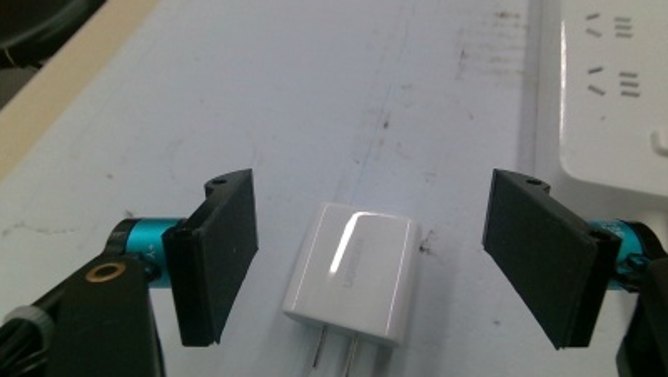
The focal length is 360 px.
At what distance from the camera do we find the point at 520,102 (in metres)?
0.205

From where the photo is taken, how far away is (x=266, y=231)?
18.3 cm

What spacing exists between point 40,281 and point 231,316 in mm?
103

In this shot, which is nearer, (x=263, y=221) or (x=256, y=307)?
(x=256, y=307)

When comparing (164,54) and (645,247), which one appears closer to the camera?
(645,247)

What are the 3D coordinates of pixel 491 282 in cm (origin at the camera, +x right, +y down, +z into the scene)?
(7.0, 4.2, 15.9)

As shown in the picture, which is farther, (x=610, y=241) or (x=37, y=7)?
(x=37, y=7)

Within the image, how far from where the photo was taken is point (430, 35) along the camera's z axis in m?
0.240

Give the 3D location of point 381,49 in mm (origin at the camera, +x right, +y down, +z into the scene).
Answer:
(31, -92, 239)

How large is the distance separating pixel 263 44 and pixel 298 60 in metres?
0.032

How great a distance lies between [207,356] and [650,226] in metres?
0.195

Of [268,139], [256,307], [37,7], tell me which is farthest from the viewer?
[37,7]

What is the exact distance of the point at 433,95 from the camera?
0.704ft

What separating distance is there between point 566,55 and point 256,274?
188 millimetres

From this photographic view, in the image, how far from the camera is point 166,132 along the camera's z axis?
223 mm

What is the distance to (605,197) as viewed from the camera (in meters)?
0.148

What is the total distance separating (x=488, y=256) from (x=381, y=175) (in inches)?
2.56

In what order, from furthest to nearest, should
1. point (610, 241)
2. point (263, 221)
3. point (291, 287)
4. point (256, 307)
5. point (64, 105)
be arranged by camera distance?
point (64, 105)
point (263, 221)
point (256, 307)
point (291, 287)
point (610, 241)

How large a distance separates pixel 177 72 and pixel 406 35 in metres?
0.157

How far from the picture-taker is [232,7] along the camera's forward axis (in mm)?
278

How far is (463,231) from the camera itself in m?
0.172

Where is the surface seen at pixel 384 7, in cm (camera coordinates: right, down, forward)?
(3.7, -13.0, 25.9)

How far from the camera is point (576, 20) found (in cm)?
19.1
